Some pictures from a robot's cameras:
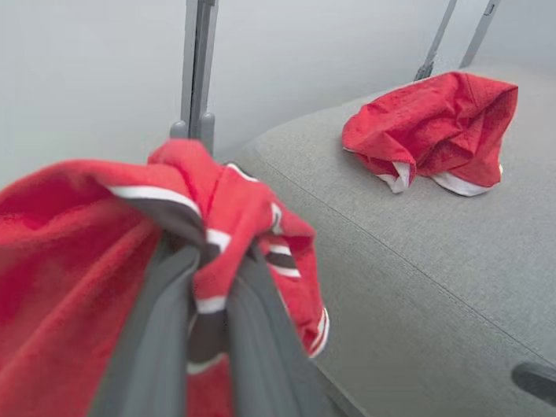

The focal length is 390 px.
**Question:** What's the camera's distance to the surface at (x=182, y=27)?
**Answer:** From where the picture was taken, the surface at (x=182, y=27) is about 26.1 in away.

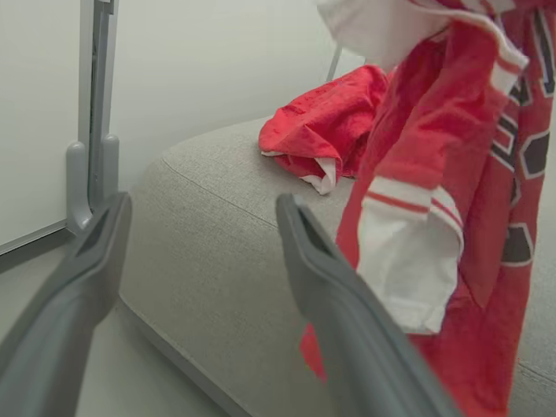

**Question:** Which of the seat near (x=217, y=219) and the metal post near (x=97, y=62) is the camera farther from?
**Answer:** Comparing how far the seat near (x=217, y=219) and the metal post near (x=97, y=62) are from the camera, the farther is the metal post.

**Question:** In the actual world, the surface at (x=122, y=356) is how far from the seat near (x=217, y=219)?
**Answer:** Taking depth into account, the surface at (x=122, y=356) and the seat near (x=217, y=219) are 13.4 in apart.

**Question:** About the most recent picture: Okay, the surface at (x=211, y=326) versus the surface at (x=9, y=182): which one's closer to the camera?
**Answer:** Of the surface at (x=211, y=326) and the surface at (x=9, y=182), the one in front from the camera's view is the surface at (x=211, y=326).

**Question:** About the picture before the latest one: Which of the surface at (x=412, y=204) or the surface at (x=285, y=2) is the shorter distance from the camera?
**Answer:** From the camera's viewpoint, the closer of the surface at (x=412, y=204) and the surface at (x=285, y=2) is the surface at (x=412, y=204).

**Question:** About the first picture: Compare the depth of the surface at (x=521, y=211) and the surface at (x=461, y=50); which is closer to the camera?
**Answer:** Looking at the surface at (x=521, y=211) and the surface at (x=461, y=50), the camera sits closer to the surface at (x=521, y=211).

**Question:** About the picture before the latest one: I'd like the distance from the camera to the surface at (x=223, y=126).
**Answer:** From where the picture was taken, the surface at (x=223, y=126) is about 35.3 in away.

